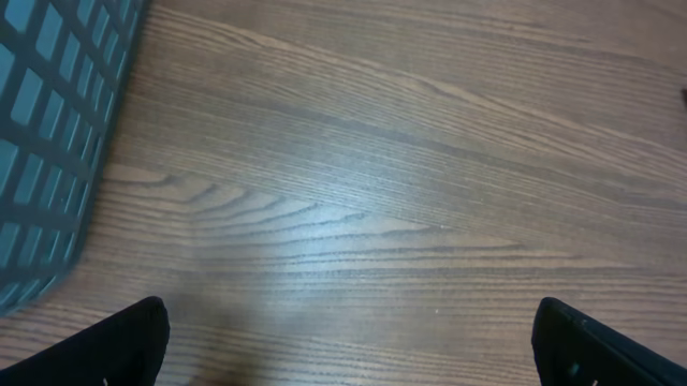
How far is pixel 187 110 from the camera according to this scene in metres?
0.32

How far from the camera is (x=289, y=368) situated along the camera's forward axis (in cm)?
30.0

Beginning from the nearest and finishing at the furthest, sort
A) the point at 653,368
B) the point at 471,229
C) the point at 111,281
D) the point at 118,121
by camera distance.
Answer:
1. the point at 653,368
2. the point at 111,281
3. the point at 118,121
4. the point at 471,229

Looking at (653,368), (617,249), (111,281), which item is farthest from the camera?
(617,249)

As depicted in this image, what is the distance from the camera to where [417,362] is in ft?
1.06

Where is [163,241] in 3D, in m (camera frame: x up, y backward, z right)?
(-0.041, -0.297, -0.156)

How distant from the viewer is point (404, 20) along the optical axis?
0.39m

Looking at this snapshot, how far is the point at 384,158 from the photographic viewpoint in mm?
355

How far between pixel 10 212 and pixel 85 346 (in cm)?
16.8

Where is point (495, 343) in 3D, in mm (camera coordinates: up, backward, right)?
(-149, -344, 149)

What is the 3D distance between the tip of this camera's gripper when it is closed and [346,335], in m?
0.24

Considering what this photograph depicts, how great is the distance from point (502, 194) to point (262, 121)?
0.865 ft

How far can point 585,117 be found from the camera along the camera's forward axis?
0.42 metres

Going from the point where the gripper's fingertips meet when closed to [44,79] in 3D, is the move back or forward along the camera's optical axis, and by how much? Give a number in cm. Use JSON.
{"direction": "forward", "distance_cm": 9.0}

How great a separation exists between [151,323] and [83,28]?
0.22 meters

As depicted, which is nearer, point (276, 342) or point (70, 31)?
point (70, 31)

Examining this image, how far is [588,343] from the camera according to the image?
0.07 meters

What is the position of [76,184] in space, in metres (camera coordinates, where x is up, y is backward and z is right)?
(0.007, -0.248, -0.193)

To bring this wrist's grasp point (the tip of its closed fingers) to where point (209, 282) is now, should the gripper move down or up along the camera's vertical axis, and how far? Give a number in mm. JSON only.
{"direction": "down", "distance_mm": 42}

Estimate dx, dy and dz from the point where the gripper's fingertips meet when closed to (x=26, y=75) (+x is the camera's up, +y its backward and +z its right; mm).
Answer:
(93, -76, -157)

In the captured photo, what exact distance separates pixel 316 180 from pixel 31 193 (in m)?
0.20

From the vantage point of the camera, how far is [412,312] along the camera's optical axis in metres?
0.33

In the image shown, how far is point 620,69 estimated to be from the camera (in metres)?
0.45

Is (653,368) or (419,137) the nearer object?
(653,368)

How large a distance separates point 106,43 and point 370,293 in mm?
293

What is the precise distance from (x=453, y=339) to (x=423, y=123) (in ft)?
0.72
